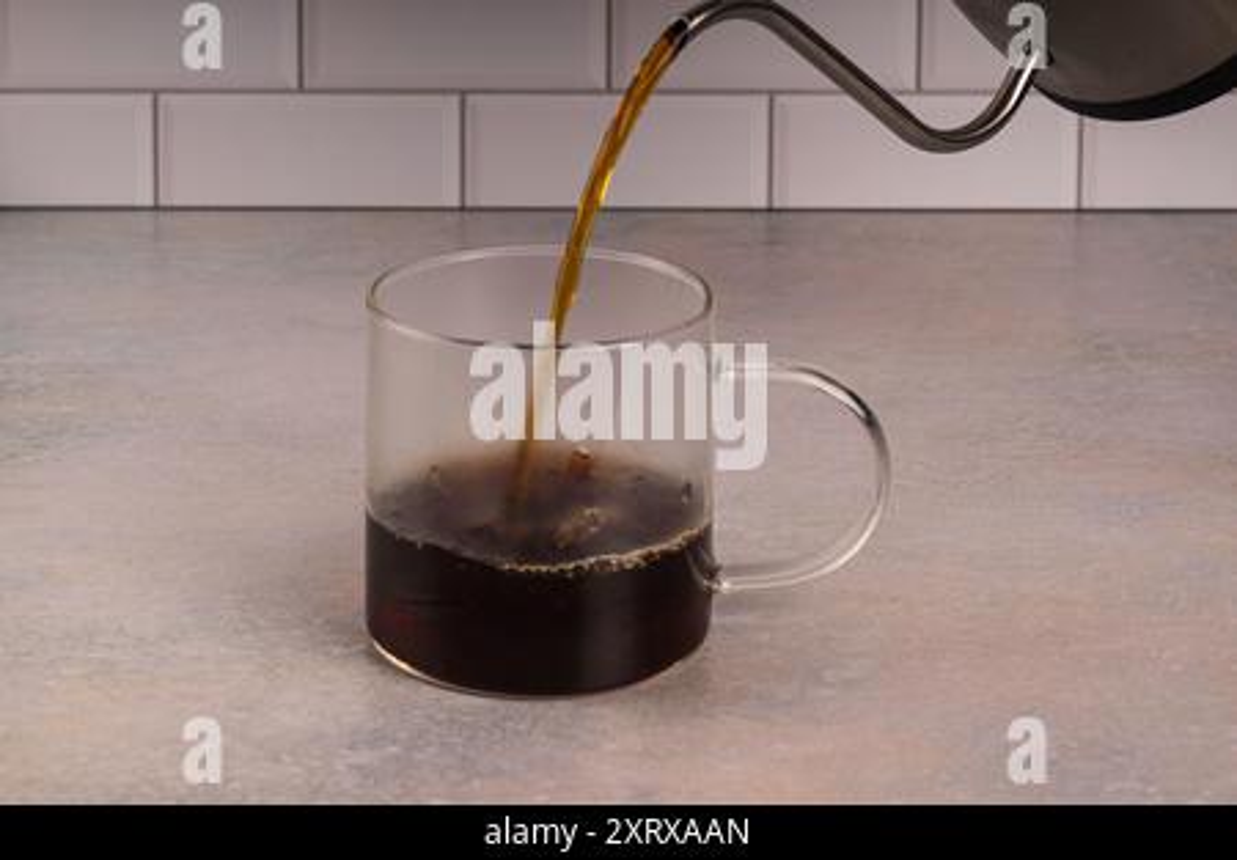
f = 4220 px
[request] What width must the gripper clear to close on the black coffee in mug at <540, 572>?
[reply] about 8.3 cm
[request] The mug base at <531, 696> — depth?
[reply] about 102.0 cm
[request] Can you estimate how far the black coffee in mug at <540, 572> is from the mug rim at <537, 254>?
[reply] about 9.8 cm
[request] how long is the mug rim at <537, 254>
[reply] about 8.3 cm
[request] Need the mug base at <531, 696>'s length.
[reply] about 7.8 cm
